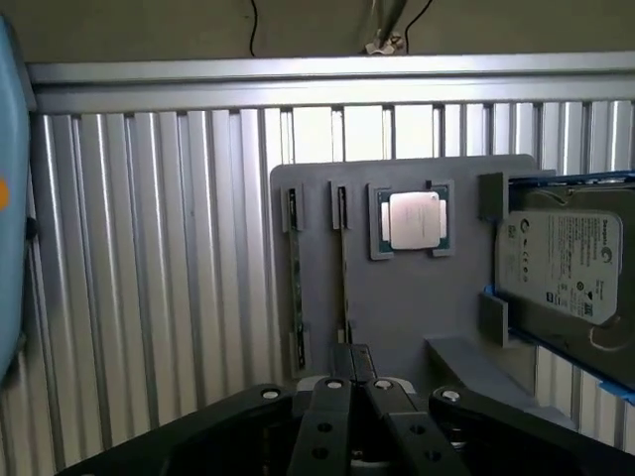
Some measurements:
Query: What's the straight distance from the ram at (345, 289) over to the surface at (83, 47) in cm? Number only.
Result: 123.5
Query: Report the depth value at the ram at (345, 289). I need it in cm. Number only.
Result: 30.2
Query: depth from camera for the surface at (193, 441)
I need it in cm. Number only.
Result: 8.3
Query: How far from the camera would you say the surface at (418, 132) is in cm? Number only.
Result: 30.7
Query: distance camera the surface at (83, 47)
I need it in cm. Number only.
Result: 112.1
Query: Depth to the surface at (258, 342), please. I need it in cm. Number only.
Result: 31.8
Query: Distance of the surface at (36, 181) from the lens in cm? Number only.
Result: 30.2
